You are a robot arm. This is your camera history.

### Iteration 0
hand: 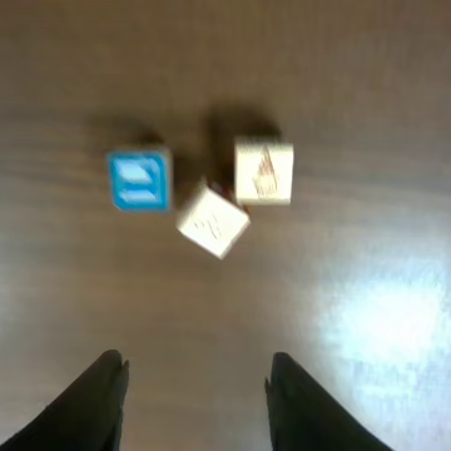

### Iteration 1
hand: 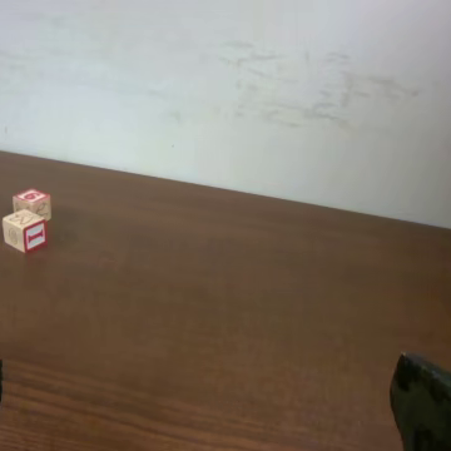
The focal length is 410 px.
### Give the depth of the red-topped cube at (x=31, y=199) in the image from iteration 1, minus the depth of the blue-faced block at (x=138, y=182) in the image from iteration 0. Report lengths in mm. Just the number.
226

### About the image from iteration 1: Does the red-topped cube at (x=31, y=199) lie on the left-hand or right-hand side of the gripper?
left

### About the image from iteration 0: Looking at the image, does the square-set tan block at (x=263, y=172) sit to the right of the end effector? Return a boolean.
True

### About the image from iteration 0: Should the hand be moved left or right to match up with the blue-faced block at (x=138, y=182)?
left

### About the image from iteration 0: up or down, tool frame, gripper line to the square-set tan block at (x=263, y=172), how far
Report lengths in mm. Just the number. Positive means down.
-4

